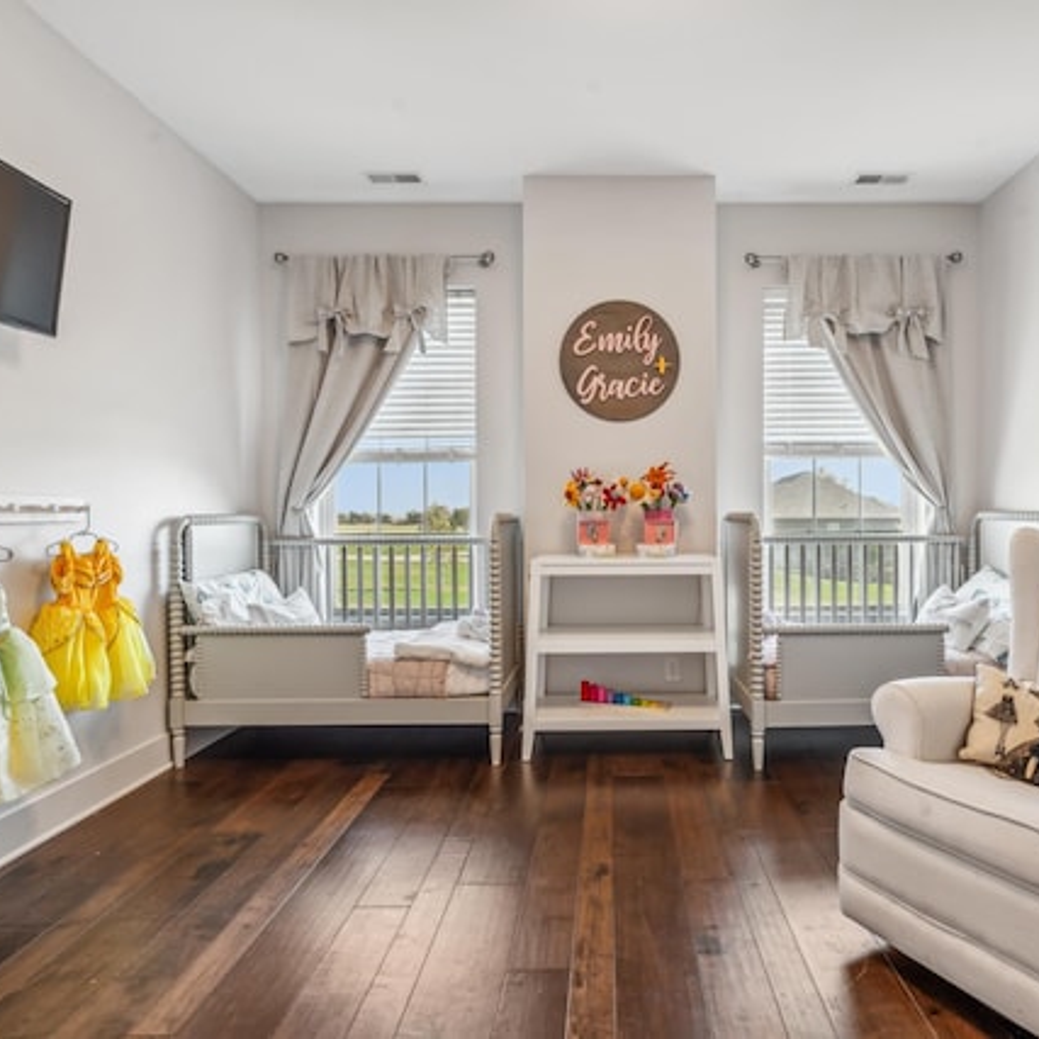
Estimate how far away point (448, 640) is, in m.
3.389
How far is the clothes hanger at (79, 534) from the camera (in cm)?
279.5
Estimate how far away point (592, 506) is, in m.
3.688
